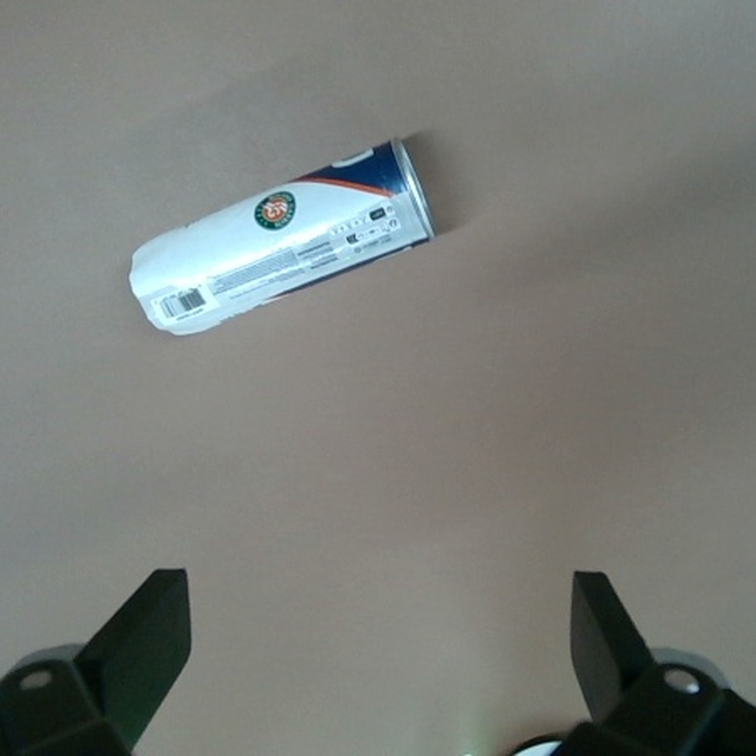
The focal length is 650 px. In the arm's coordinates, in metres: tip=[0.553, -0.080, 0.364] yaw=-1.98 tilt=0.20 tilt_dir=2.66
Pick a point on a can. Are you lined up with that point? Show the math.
Can: at (357, 210)
Going straight down, the gripper lands at: (414, 305)
Gap right in the picture ≈ -0.035 m
Gap up in the picture ≈ 0.080 m
Picture right, in the arm's axes = (cos(yaw), sin(yaw)) = (cos(-1.98), sin(-1.98)) = (-0.398, -0.917)
Picture up, in the arm's axes = (-sin(yaw), cos(yaw)) = (0.917, -0.398)
Move = gap right × picture right + gap up × picture up = -0.035 × (-0.398, -0.917) + 0.080 × (0.917, -0.398) = (0.087, 0.000) m
New position = tip + move = (0.553, -0.080) + (0.087, 0.000) = (0.640, -0.080) m
Distance to move = √(0.087² + 0.000²) = 0.087 m
Lined up (within 0.02 m)? 0.087 ≥ 0.02, so no
